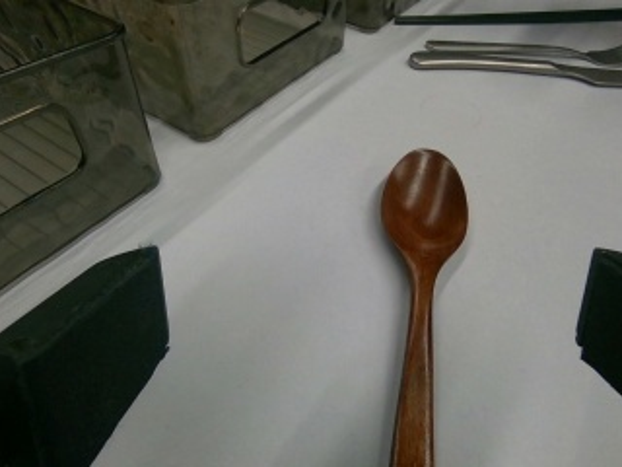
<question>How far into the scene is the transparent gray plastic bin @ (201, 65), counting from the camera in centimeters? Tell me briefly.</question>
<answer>Looking through the camera, the transparent gray plastic bin @ (201, 65) is about 20.9 centimetres away.</answer>
